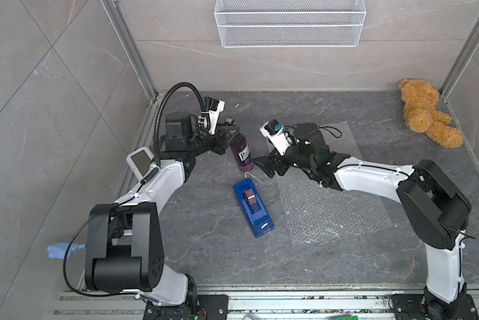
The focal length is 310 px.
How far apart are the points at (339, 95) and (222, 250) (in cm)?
71.5
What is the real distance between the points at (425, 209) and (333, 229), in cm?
41.6
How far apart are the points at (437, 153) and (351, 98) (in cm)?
36.5
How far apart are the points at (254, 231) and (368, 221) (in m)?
0.330
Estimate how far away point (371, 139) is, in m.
1.088
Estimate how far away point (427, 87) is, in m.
1.101
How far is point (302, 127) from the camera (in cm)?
75.0
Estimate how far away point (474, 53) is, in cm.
109.9
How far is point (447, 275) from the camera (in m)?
0.587
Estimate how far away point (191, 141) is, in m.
0.738
